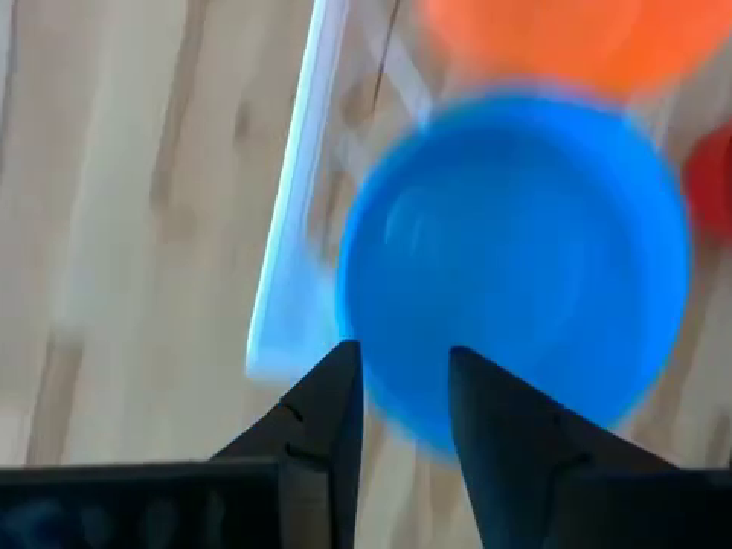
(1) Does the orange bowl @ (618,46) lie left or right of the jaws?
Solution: right
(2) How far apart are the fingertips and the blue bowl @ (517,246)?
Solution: 10.0 cm
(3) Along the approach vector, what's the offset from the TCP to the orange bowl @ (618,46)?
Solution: 11.1 cm
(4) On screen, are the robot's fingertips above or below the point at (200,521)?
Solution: above
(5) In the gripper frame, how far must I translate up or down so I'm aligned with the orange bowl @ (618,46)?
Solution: up 7.5 cm
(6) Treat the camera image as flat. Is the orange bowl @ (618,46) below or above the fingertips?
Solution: above
